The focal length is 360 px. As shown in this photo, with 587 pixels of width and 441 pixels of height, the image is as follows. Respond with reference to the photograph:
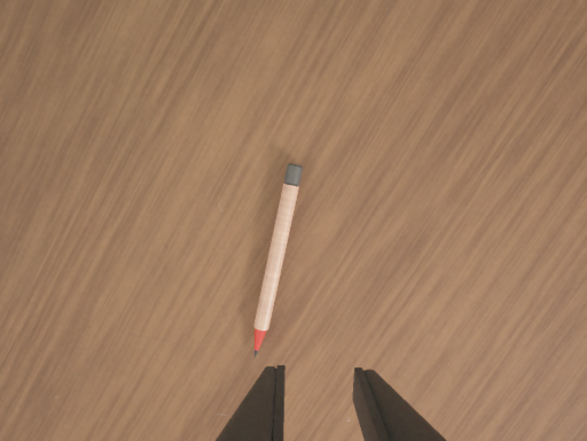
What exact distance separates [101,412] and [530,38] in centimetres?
30.5

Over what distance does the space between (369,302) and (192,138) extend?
12.9 centimetres

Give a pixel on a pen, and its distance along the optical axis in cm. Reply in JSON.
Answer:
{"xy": [276, 252], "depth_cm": 18.4}

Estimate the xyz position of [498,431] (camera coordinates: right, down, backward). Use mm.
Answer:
(121, 124, -212)

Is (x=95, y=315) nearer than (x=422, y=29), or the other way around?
(x=422, y=29)

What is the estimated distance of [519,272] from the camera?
19.6 centimetres

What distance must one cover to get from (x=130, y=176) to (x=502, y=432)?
0.256 meters

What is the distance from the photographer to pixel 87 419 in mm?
207

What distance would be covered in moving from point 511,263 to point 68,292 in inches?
9.52

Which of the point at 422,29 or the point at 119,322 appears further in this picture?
the point at 119,322

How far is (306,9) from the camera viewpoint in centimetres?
17.4

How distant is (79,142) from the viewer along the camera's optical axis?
183 mm

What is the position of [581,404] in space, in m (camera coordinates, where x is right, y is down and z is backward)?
(0.168, 0.107, -0.210)

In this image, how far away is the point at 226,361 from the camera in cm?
20.2

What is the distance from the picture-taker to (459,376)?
0.675 ft

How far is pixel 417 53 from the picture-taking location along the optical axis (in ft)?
0.584

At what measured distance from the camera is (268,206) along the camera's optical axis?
189mm
